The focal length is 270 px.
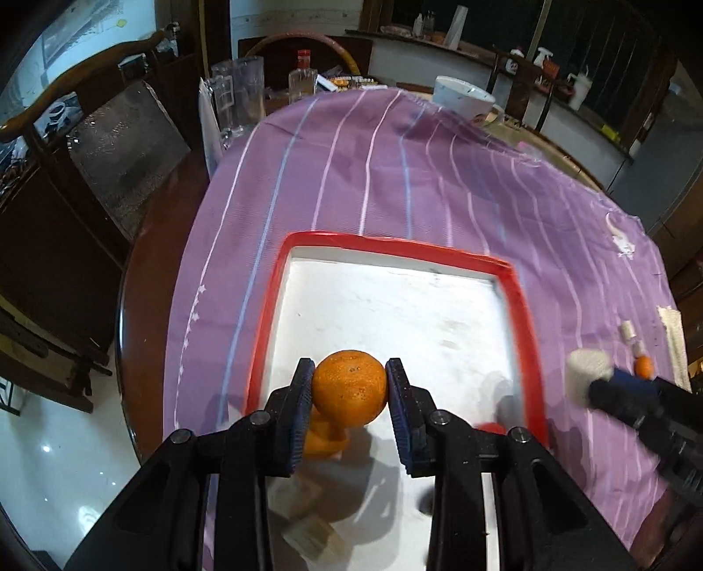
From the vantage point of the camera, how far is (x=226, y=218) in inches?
8.37

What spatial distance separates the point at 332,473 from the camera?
14.8 centimetres

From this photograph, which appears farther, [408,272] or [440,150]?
[440,150]

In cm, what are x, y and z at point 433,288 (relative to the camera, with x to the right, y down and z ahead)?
(7.1, -0.6, 22.4)

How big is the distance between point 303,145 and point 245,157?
0.060 m

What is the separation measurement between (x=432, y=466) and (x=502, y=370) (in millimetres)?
165

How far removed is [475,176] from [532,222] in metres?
0.103

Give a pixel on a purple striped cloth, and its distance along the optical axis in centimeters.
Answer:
[396,176], 26.4 centimeters

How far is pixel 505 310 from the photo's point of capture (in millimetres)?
217

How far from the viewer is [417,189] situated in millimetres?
259

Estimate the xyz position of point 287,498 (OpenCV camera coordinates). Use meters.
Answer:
(-0.035, 0.113, 0.117)

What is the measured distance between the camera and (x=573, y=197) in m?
0.369

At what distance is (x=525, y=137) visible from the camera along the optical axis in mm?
563

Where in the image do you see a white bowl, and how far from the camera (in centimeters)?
(464, 99), 29.3 centimeters

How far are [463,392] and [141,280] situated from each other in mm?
335

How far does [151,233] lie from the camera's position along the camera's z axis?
26.7 centimetres

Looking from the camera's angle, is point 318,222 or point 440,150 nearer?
point 318,222

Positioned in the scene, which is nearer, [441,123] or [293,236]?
[293,236]

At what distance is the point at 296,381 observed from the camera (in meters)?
0.100
